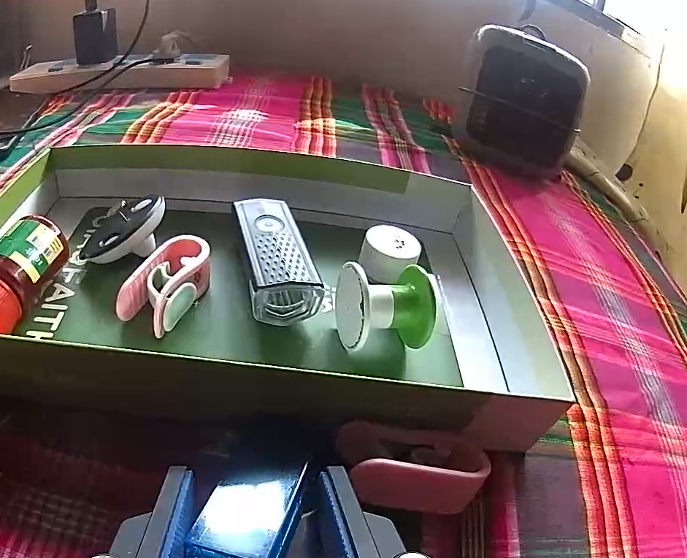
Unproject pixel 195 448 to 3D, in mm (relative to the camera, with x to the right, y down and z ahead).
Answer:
(-47, 54, 130)

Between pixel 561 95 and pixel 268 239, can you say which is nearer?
pixel 268 239

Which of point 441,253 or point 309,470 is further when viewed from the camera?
point 441,253

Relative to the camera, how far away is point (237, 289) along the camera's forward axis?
0.622 ft

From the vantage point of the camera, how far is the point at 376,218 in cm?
25.3

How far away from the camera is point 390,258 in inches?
7.90

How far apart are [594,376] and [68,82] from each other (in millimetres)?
532

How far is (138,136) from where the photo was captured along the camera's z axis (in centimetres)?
30.2

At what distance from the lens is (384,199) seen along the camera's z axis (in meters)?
0.248

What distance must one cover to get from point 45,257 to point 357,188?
159mm

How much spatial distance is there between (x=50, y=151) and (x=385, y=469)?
23.2cm

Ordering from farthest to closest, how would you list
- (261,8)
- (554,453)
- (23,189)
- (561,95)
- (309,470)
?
(261,8), (561,95), (23,189), (554,453), (309,470)

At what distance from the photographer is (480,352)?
0.634 ft

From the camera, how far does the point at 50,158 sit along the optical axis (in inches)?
8.16

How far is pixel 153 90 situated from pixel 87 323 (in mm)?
343

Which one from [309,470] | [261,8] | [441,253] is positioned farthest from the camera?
[261,8]

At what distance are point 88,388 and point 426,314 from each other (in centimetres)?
12.1

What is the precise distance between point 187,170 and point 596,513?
0.827ft

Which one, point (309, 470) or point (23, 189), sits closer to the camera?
point (309, 470)

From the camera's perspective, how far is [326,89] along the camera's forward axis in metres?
0.485

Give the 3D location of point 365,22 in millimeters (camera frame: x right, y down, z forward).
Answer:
(44, -329, 508)

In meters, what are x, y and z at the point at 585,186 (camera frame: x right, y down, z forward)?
(0.279, -0.116, 0.456)

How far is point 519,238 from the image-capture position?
29.4 cm
